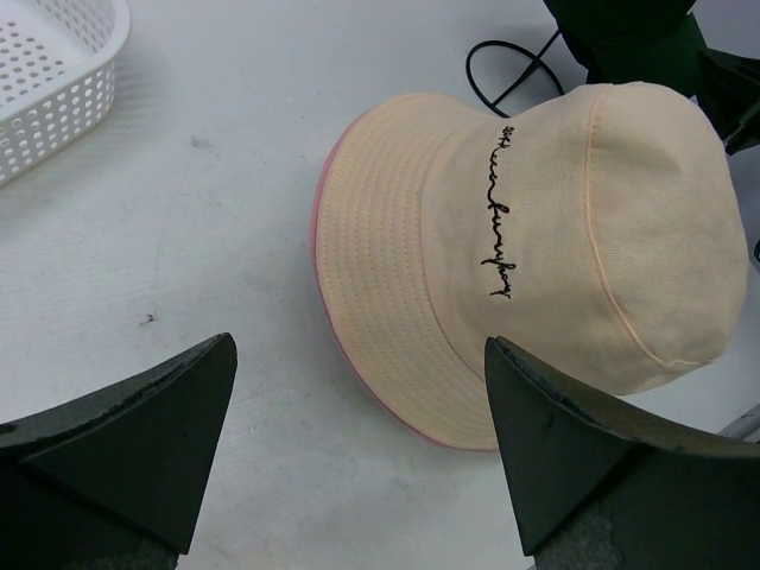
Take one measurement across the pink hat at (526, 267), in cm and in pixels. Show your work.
Physical span ≈ 22.2 cm
Opposite edges: (317, 278), (747, 257)
Span in the image = √((747 − 317)² + (278 − 257)²) = 431 px
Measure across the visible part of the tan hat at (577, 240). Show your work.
Physical span ≈ 21.2 cm
Opposite edges: (324, 304), (736, 201)
Span in the image = √((736 − 324)² + (304 − 201)²) = 425 px
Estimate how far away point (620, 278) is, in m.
0.198
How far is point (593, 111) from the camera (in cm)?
20.9
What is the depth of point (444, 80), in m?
0.559
